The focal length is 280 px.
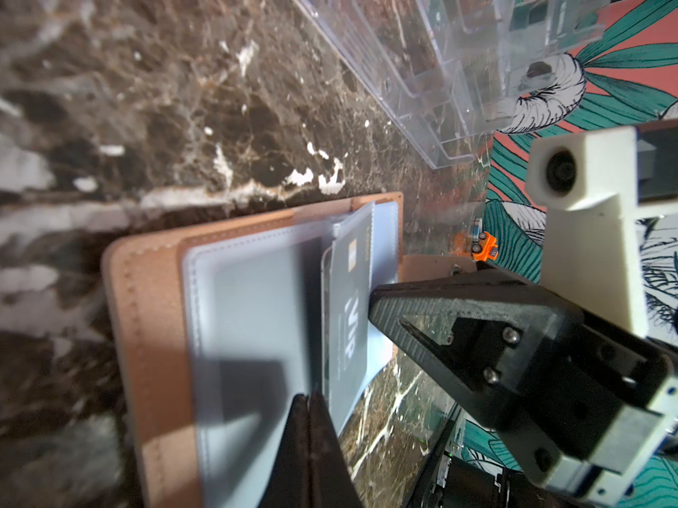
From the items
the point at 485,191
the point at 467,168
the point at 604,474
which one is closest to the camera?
the point at 604,474

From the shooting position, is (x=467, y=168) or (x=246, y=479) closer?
(x=246, y=479)

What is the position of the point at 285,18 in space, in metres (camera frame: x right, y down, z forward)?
(-0.018, -0.072, 0.090)

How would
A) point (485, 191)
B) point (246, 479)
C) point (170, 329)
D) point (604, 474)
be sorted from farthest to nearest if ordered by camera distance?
point (485, 191) > point (604, 474) > point (246, 479) > point (170, 329)

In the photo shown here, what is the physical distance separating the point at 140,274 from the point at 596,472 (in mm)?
175

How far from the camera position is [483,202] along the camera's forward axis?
56.4 cm

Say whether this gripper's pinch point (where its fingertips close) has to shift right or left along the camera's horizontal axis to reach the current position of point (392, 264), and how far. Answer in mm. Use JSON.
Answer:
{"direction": "right", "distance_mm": 41}

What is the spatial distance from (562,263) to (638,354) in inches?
1.86

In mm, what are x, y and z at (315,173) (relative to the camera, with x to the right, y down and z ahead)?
(-10, -30, 113)

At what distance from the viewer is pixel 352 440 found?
0.17 meters

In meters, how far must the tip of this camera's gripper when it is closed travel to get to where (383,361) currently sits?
0.10

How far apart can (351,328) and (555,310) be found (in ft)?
0.29

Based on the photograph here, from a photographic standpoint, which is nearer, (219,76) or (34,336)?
(34,336)

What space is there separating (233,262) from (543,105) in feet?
2.53

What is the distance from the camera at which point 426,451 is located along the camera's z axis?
36.1cm

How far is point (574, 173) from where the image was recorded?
13.9 cm

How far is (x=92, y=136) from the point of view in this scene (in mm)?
50

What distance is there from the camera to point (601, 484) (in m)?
0.12

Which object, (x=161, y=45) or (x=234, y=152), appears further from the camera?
(x=234, y=152)

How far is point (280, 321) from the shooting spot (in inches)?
3.60

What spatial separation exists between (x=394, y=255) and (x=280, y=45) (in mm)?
116

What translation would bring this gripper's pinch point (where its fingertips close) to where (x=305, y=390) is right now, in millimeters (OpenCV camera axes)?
(-3, 0, 12)

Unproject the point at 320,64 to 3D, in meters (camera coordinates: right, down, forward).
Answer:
(-0.008, -0.068, 0.108)

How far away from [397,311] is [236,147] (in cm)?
10.5

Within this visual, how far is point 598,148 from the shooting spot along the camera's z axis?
129mm

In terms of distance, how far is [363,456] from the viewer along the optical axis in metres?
0.19

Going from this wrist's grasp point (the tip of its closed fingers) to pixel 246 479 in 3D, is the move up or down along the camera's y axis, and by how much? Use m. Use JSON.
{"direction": "down", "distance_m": 0.019}
